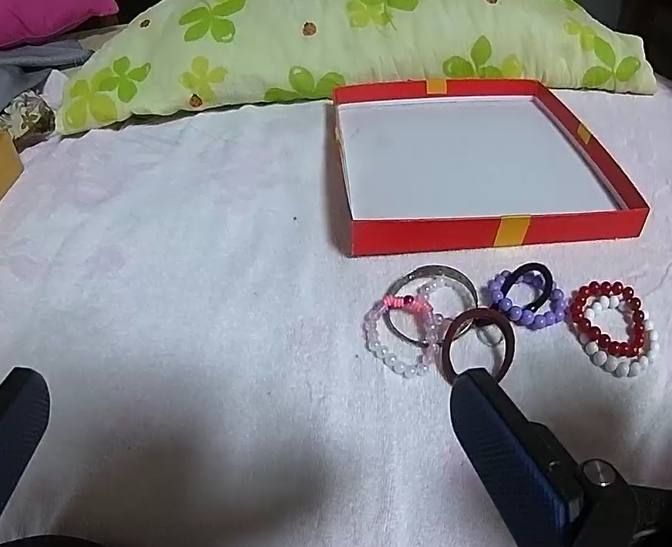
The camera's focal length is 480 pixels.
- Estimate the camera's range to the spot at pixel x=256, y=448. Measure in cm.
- 26 cm
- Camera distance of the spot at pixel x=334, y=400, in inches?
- 11 in
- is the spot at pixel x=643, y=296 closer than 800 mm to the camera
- yes
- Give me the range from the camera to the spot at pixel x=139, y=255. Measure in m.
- 0.37 m
